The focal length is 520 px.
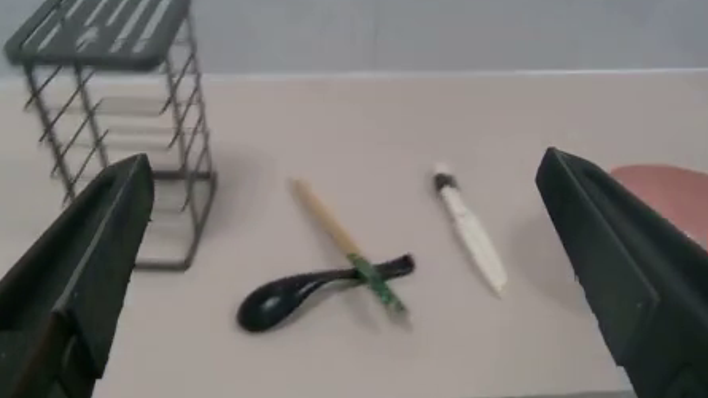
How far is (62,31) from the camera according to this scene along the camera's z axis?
0.360m

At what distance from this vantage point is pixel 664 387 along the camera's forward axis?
0.087m

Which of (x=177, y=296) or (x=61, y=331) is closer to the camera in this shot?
(x=61, y=331)

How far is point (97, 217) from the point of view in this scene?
9.7 centimetres

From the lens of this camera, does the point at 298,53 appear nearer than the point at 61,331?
No

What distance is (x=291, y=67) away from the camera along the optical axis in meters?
0.835

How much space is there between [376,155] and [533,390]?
0.344 m

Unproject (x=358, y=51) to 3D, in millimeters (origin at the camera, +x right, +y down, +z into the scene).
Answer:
(5, -238, 839)

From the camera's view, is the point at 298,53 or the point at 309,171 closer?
the point at 309,171

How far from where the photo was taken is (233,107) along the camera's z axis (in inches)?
29.06

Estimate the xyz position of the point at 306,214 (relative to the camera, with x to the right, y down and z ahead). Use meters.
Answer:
(-0.051, 0.015, 0.541)

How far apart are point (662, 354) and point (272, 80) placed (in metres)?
0.793

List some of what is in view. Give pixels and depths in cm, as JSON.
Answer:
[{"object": "spoon", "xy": [271, 304], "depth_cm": 40.5}, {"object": "rack", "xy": [113, 101], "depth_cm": 73.5}]

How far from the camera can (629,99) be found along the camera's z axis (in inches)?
33.81

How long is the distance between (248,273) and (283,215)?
9.1 cm

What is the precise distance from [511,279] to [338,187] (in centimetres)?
20.9

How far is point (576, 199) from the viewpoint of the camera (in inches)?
4.43

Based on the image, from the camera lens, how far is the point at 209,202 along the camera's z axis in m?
0.540
